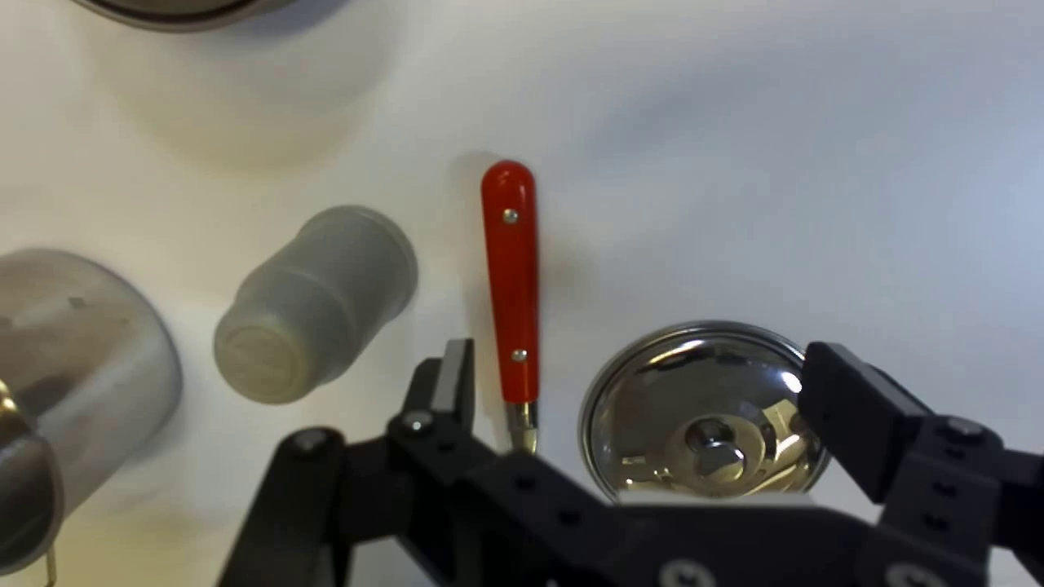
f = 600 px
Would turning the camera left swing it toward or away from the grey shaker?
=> toward
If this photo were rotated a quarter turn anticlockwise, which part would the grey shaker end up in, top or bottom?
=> bottom
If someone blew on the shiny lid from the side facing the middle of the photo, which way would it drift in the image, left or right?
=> right
